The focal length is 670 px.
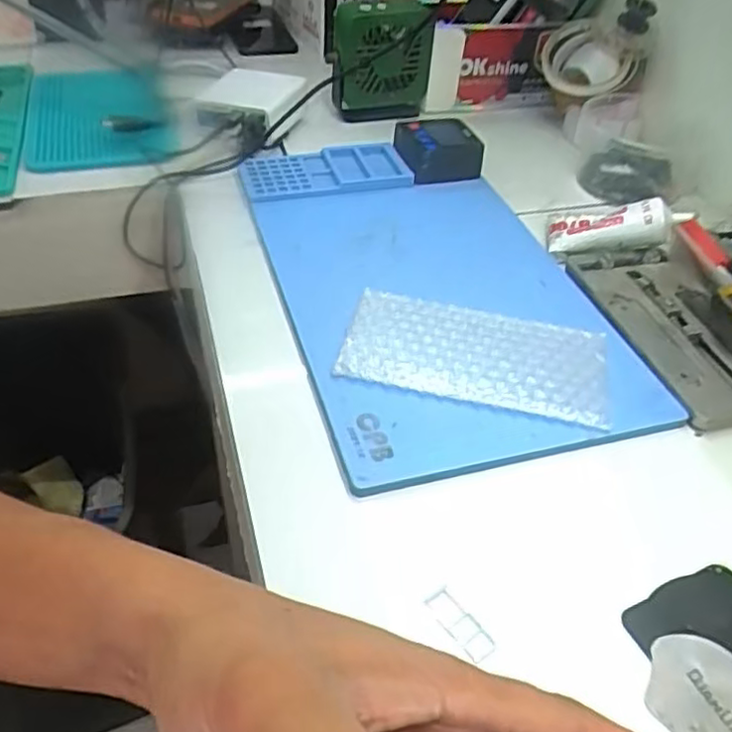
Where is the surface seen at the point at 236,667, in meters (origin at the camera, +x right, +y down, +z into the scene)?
(-0.033, 0.076, 0.171)

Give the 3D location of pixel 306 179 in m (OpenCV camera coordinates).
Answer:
(-0.051, -0.163, 0.586)

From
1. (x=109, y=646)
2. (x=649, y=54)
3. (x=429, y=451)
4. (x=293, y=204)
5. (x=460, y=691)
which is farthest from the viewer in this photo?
(x=649, y=54)

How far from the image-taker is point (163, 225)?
59.9 centimetres

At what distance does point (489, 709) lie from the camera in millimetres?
194

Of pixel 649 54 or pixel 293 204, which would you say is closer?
pixel 293 204

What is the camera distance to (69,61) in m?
0.720

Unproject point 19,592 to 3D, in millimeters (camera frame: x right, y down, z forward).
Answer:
(-123, 80, 239)

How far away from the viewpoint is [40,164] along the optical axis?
589 millimetres

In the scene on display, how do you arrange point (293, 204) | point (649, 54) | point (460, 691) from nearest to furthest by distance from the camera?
point (460, 691)
point (293, 204)
point (649, 54)

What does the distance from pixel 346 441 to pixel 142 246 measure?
0.332 meters

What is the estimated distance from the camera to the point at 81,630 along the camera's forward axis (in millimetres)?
227

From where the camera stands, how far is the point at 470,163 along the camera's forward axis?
60.4 cm

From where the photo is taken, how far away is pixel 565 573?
1.122 metres

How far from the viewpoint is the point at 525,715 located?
0.647ft

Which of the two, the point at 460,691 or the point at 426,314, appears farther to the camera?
the point at 426,314

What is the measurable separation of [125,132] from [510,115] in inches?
16.23

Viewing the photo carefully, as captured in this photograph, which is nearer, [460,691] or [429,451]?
[460,691]

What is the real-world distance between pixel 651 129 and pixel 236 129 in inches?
15.95

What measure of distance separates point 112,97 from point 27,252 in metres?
0.157

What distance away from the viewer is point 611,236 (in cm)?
52.3

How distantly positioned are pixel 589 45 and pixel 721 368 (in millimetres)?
381

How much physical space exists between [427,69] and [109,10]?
34.8 cm
